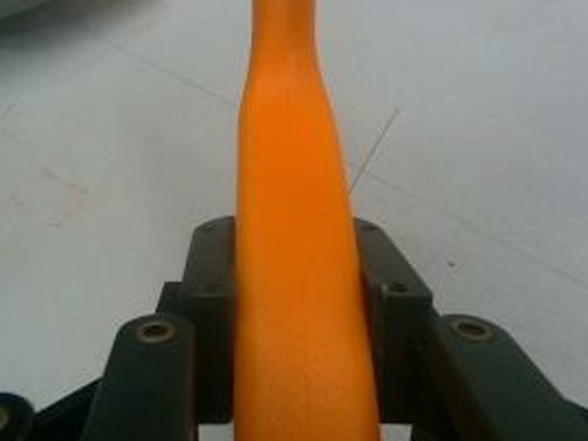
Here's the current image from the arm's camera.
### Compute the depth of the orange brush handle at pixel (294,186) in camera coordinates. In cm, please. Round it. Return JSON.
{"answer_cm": 10}

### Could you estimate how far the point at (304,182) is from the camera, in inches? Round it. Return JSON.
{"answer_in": 4}

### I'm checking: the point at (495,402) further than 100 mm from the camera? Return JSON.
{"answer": false}

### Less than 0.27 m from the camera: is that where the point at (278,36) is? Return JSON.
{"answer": true}

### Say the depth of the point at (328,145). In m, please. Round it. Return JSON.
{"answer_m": 0.10}

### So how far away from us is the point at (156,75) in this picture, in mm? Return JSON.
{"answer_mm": 280}

